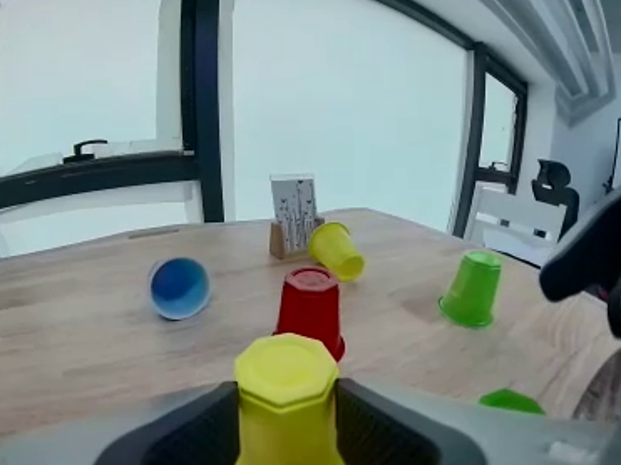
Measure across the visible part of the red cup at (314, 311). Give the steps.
Physical size ≈ 4.9 cm
Endpoints: (281, 306), (338, 316)
Apparent size = √((338 - 281)² + (316 - 306)²) = 58 px
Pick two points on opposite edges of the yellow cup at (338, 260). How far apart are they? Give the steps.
Physical size ≈ 9.1 cm
Endpoints: (321, 227), (349, 280)
Apparent size = √((349 - 321)² + (280 - 227)²) = 60 px
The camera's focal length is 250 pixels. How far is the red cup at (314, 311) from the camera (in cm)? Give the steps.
Depth = focal length × physical size / apparent size = 250 × 4.9 / 58 = 21.1 cm
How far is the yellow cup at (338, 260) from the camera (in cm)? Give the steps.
Depth = focal length × physical size / apparent size = 250 × 9.1 / 60 = 37.9 cm
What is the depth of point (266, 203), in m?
1.05
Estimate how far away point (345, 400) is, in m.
0.09
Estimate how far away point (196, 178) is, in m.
0.84
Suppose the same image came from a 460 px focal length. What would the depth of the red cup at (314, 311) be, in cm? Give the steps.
Depth = focal length × physical size / apparent size = 460 × 4.9 / 58 = 38.9 cm
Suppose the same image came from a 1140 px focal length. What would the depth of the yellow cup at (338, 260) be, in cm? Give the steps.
Depth = focal length × physical size / apparent size = 1140 × 9.1 / 60 = 172.9 cm
